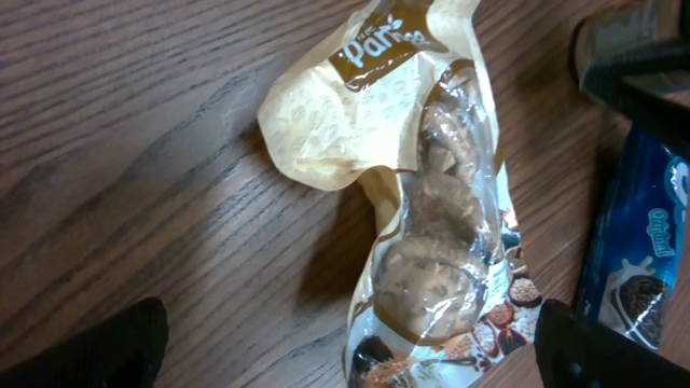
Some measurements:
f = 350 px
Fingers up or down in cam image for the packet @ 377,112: Up.
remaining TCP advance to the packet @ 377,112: 0.08 metres.
